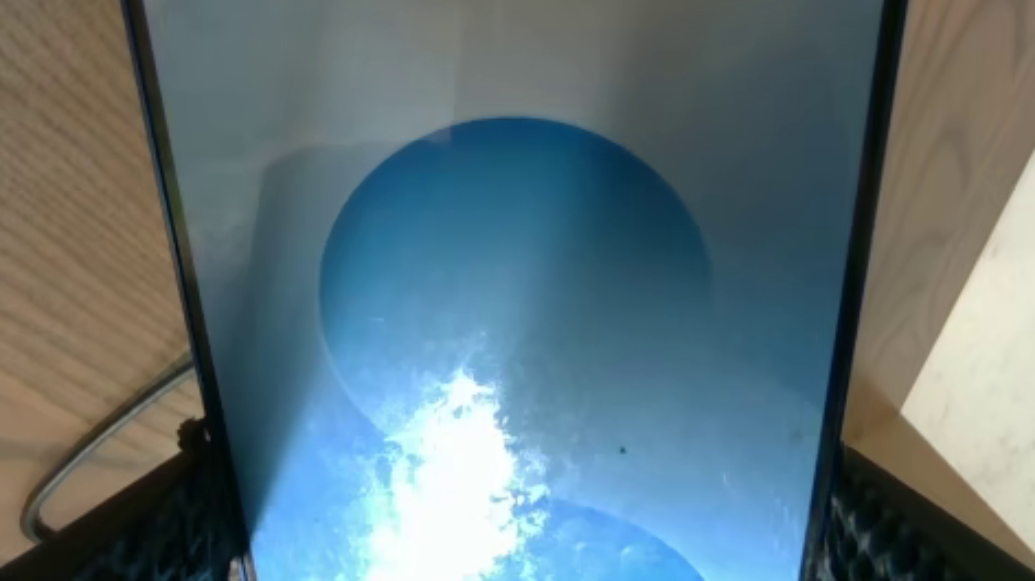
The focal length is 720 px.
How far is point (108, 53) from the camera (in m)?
0.167
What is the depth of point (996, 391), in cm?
74.1
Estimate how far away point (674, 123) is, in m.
0.071
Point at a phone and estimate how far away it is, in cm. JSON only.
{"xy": [516, 58], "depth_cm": 6.9}
